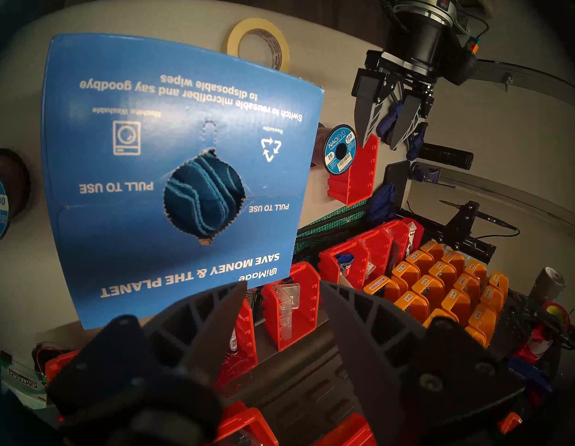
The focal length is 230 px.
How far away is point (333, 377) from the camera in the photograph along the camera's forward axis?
0.42m

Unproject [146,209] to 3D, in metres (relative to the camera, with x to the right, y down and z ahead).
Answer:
(-0.085, -0.008, 0.128)

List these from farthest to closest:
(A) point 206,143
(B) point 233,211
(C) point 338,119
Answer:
(C) point 338,119
(B) point 233,211
(A) point 206,143

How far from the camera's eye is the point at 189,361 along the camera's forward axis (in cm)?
6.3

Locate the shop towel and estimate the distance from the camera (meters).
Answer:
[204,200], 0.161 meters

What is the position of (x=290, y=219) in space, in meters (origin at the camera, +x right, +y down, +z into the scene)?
(0.002, -0.003, 0.204)

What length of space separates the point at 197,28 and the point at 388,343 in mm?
419

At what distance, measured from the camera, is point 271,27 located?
1.040 feet

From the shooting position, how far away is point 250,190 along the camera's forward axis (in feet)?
0.55

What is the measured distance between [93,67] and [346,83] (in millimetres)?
518

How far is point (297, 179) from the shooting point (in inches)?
7.52

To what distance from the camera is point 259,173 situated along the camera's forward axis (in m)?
0.17

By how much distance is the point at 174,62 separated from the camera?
0.11 metres

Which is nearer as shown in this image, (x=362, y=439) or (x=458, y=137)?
(x=362, y=439)

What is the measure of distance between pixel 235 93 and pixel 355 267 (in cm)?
49.0

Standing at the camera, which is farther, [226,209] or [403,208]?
[403,208]

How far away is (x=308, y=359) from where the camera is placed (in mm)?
454

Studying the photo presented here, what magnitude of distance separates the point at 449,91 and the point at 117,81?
2.55 metres
